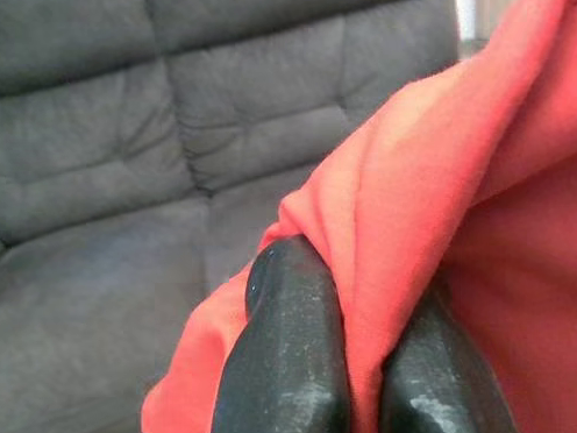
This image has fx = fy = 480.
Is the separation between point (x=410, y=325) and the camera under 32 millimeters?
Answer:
no
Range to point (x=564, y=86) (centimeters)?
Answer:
6.2
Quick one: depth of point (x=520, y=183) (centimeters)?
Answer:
7.4
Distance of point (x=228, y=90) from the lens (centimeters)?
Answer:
104.2
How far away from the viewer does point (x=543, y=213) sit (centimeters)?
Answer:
7.5
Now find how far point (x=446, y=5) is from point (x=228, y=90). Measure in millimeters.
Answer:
528
